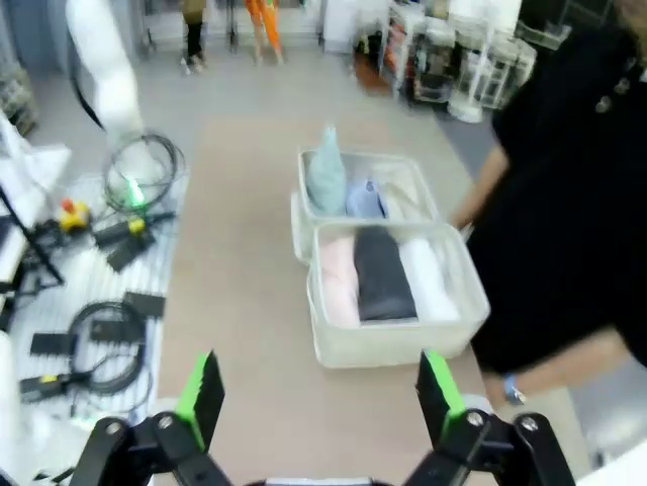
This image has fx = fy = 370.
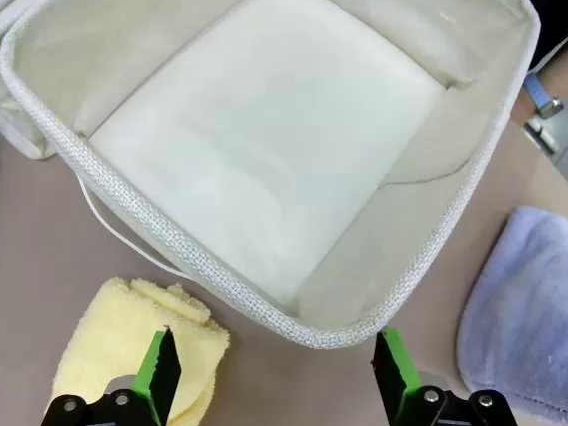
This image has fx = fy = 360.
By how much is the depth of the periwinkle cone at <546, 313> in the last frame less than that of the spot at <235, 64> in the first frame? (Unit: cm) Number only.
320.8

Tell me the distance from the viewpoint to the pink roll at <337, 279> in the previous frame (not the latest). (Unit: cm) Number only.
64.8

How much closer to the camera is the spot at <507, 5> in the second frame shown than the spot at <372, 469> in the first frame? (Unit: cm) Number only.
31.2

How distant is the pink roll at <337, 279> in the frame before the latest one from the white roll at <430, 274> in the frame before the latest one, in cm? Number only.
18.2

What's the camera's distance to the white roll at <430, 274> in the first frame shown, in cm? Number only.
67.9

